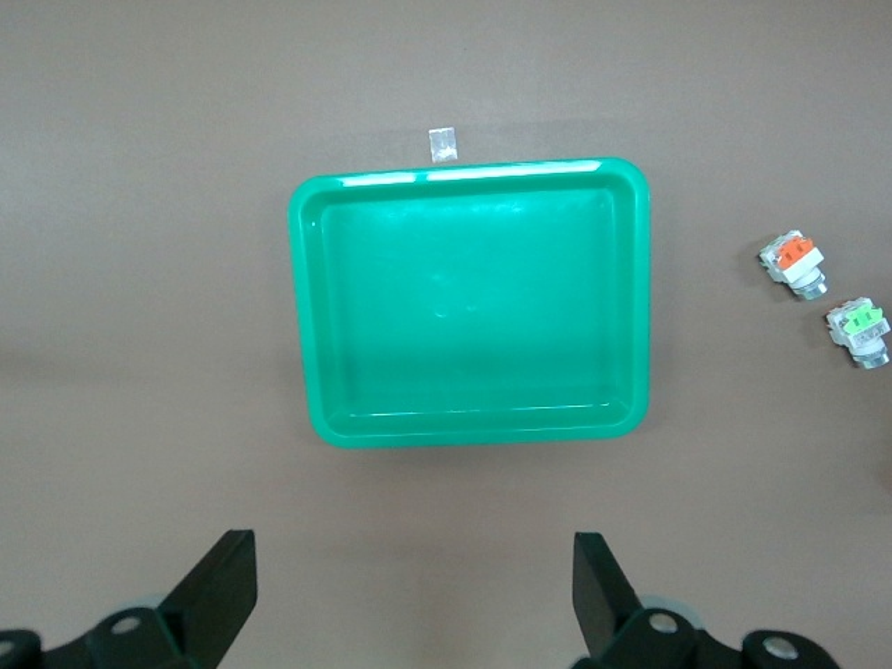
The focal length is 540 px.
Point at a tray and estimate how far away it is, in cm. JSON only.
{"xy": [475, 310], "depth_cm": 53.7}
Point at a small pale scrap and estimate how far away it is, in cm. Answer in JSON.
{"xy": [443, 149], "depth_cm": 51.0}
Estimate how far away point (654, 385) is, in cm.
54.4
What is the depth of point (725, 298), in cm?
52.5
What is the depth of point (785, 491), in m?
0.560
